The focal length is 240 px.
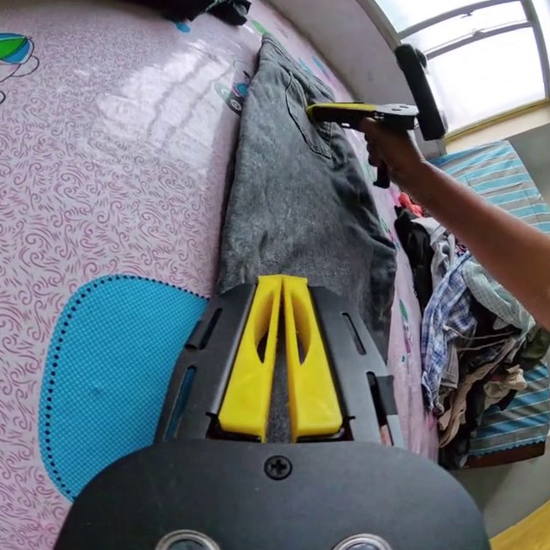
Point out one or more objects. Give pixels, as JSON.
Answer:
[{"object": "bed", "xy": [25, 226]}]

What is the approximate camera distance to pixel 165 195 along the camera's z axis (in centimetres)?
13.5

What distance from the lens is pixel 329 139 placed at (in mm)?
352

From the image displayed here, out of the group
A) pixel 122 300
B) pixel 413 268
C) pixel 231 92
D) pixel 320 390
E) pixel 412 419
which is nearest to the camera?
pixel 320 390

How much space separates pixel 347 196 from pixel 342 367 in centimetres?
30.1

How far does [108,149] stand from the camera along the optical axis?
0.11 meters

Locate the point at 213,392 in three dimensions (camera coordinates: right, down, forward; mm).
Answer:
(-19, 35, 67)

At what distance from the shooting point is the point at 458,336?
57.6cm

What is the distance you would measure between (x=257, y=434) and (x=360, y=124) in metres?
0.38

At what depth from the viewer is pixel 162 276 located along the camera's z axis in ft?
0.40

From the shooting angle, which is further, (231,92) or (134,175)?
(231,92)

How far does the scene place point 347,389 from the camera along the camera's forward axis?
0.224 ft

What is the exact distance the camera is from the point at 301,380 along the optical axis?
0.07m

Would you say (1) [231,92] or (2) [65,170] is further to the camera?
(1) [231,92]

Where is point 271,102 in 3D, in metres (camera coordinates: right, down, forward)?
(-0.004, -0.204, 0.246)

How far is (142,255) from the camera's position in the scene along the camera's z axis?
0.11 meters

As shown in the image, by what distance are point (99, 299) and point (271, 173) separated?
178 mm

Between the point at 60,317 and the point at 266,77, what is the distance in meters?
0.34
